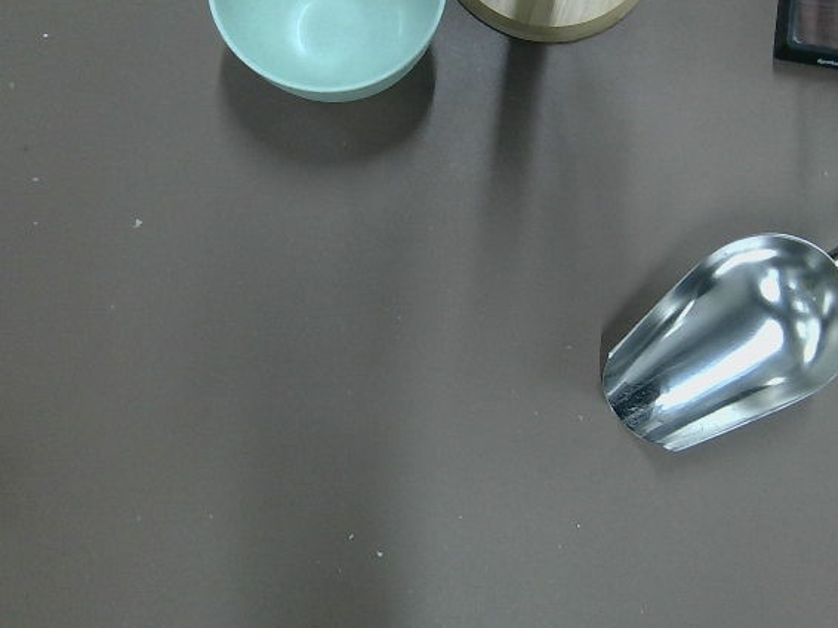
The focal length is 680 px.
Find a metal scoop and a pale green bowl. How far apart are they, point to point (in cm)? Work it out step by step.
Metal scoop: at (755, 329), depth ~ 40.4 cm
Pale green bowl: at (330, 18), depth ~ 43.1 cm
Difference across the image ~ 32.2 cm
Depth difference = 43.1 - 40.4 = 2.7 cm
Distance = sqrt(difference across the image**2 + depth difference**2) = sqrt(32.2**2 + 2.7**2) = 32.3 cm
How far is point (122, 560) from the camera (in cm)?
39.2
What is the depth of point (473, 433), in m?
0.411
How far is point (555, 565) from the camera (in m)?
0.403
